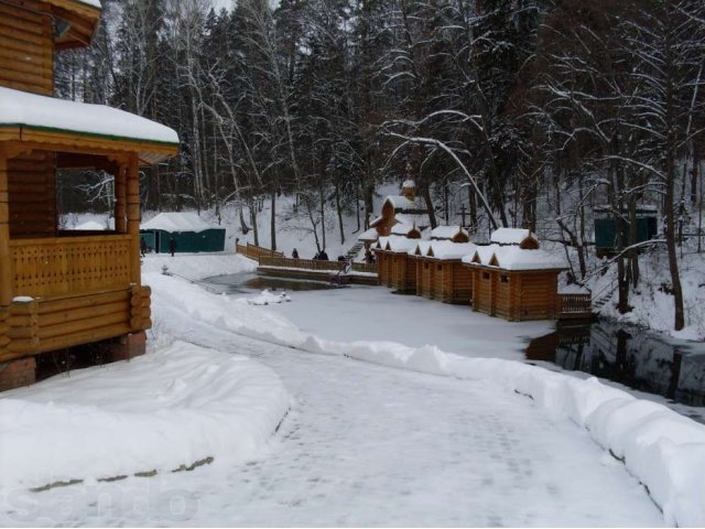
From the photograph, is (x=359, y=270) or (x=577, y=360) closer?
(x=577, y=360)

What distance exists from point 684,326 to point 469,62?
17348mm

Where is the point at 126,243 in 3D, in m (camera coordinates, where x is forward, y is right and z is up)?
(11.02, -3.98, 0.38)

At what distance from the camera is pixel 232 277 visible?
39.1 meters

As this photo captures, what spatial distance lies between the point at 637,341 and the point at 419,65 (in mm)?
20178

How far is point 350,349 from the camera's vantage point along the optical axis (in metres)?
13.2

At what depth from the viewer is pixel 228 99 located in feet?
173

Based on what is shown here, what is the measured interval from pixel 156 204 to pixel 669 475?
51411mm

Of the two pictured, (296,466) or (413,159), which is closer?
(296,466)

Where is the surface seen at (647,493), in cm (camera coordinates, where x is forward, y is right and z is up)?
(576, 271, -210)

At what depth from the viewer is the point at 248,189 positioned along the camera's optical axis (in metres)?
44.4

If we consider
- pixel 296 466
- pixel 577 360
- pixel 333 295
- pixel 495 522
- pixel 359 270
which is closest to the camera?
pixel 495 522

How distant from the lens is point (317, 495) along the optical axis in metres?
5.71

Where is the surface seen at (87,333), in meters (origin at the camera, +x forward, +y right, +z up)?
(10.23, -4.33, -1.13)

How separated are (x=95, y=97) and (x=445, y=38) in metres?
28.8

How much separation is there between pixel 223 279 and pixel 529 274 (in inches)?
802

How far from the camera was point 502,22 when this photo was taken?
30.8 meters

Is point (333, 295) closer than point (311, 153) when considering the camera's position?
Yes

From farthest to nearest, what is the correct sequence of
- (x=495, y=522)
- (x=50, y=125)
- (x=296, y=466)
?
(x=50, y=125)
(x=296, y=466)
(x=495, y=522)

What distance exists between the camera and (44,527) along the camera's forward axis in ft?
16.1

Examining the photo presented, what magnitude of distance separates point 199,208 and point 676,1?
38.1 m

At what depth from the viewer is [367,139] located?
117ft

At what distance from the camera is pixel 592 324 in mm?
23188
